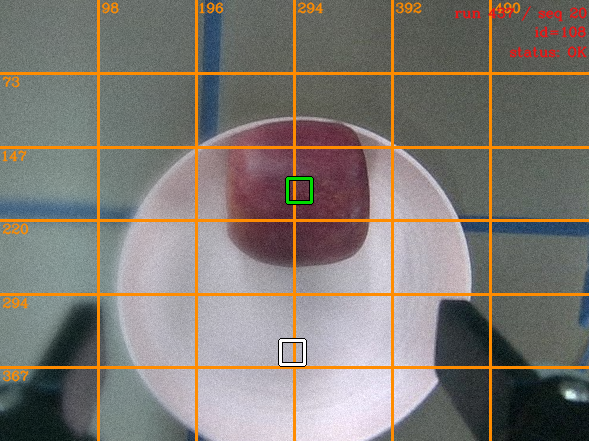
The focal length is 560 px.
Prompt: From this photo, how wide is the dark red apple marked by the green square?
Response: 64mm

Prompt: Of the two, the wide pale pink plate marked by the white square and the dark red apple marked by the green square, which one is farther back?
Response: the wide pale pink plate

